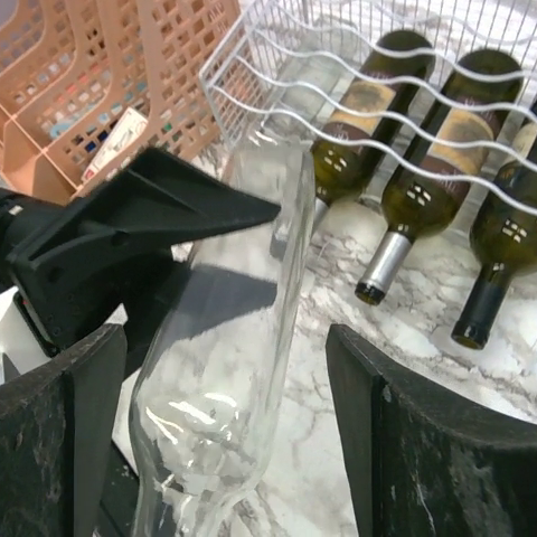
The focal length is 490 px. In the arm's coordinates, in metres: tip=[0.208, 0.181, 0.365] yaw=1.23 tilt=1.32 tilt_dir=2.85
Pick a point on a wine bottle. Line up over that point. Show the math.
Wine bottle: pixel (422, 200)
Where the gripper would land: (262, 378)
Gap right in the picture ≈ 0.122 m
Gap up in the picture ≈ 0.207 m
Picture right, in the arm's axes = (cos(yaw), sin(yaw)) = (cos(1.23), sin(1.23)) = (0.334, 0.942)
Picture up, in the arm's axes = (-sin(yaw), cos(yaw)) = (-0.942, 0.334)
Move = gap right × picture right + gap up × picture up = 0.122 × (0.334, 0.942) + 0.207 × (-0.942, 0.334) = (-0.154, 0.184) m
New position = tip + move = (0.208, 0.181) + (-0.154, 0.184) = (0.054, 0.365) m
Length of the move = √((-0.154)² + 0.184²) = 0.240 m
Lined up to begin with (within 0.02 m)? 0.240 ≥ 0.02, so no
